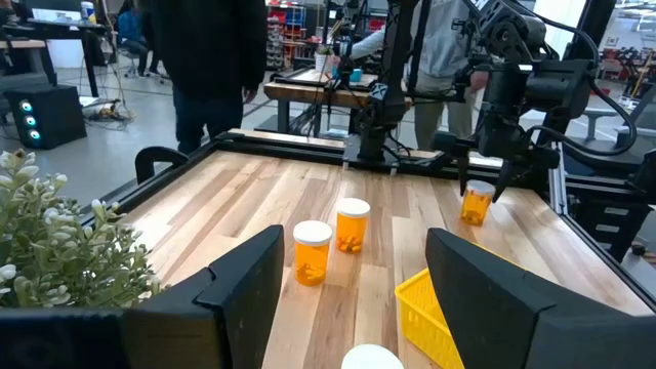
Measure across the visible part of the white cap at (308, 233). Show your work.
True size ~ 4.4 cm
Endpoints: (293, 233), (331, 233)
Apparent size = 331 - 293 = 38 px
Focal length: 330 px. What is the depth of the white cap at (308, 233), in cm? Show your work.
Distance from the camera = focal length * true size / apparent size = 330 * 4.4 / 38 = 38.2 cm
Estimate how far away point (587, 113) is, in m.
1.97
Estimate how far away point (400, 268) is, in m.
0.44
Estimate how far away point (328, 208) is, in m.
0.57
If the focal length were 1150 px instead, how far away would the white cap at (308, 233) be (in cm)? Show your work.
Distance from the camera = focal length * true size / apparent size = 1150 * 4.4 / 38 = 133.2 cm
